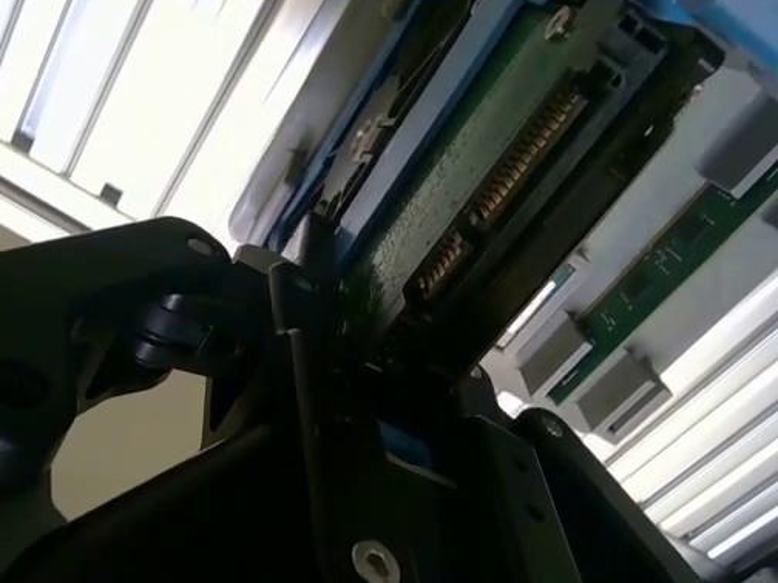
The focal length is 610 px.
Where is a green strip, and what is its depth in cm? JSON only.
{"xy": [715, 215], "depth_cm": 22.7}
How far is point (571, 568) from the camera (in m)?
0.077
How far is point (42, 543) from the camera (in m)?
0.061
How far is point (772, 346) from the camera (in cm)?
27.8
